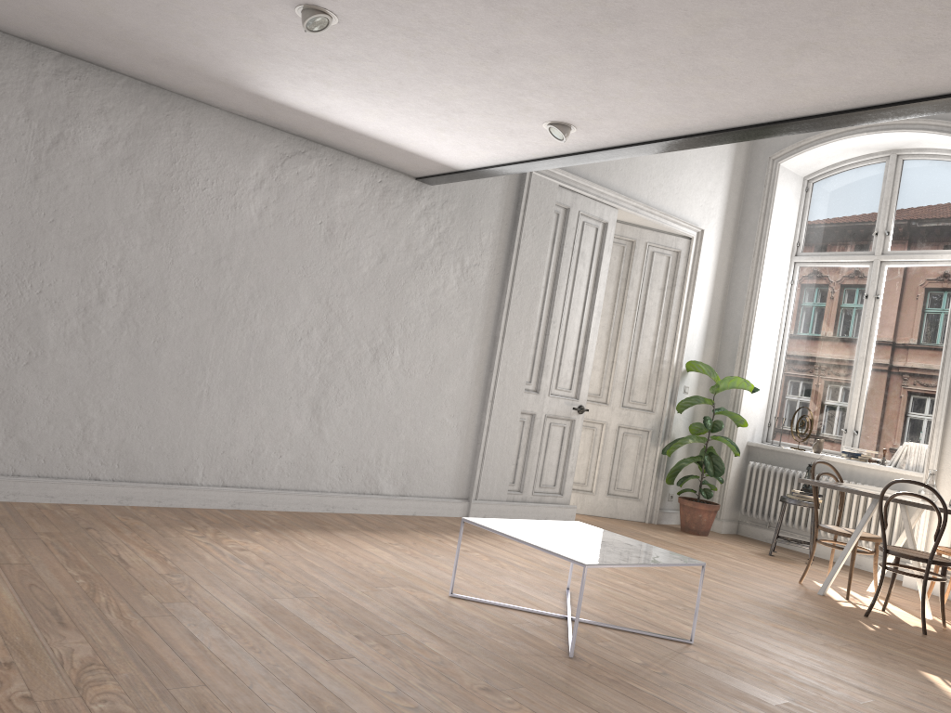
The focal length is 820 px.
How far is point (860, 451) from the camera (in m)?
7.553
